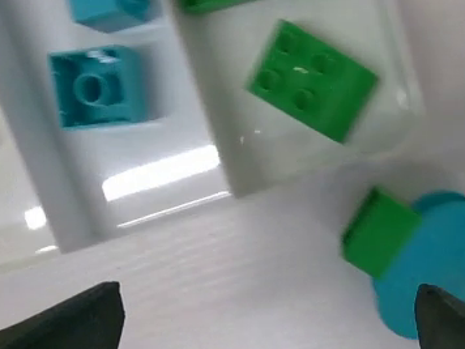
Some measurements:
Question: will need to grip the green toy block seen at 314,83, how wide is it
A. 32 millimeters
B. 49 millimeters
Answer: A

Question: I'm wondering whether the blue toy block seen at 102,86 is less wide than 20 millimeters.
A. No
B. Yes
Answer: A

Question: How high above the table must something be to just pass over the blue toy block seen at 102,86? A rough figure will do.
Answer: 27 millimeters

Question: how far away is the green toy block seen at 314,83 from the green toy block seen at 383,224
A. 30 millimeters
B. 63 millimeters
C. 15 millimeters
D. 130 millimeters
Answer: B

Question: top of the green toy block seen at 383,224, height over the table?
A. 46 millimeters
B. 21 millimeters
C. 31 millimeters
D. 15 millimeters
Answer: C

